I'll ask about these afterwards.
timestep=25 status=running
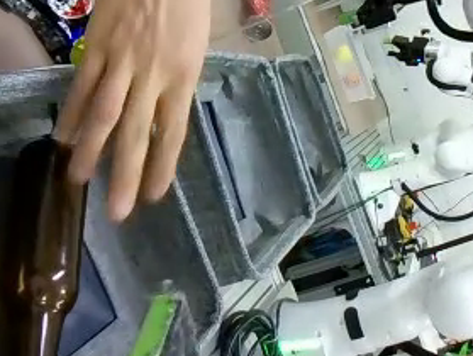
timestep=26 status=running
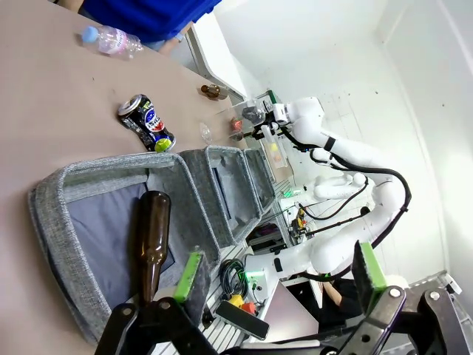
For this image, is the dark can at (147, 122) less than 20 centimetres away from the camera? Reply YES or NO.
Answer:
NO
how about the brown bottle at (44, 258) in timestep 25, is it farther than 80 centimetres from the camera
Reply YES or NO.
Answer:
NO
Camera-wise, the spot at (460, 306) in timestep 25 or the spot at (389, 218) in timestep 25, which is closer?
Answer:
the spot at (460, 306) in timestep 25
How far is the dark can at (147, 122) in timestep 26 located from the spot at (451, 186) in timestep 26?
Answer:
372.5 centimetres
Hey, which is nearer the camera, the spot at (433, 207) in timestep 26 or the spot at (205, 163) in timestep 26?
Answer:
the spot at (205, 163) in timestep 26
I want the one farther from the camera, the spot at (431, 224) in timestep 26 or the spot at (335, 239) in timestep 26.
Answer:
the spot at (431, 224) in timestep 26
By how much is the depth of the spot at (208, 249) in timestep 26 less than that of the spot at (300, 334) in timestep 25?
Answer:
56.8 centimetres
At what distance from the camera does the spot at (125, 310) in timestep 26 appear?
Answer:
9.4 centimetres
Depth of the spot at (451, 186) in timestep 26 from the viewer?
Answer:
271.9 centimetres
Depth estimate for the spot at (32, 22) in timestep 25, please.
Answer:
51.0 centimetres
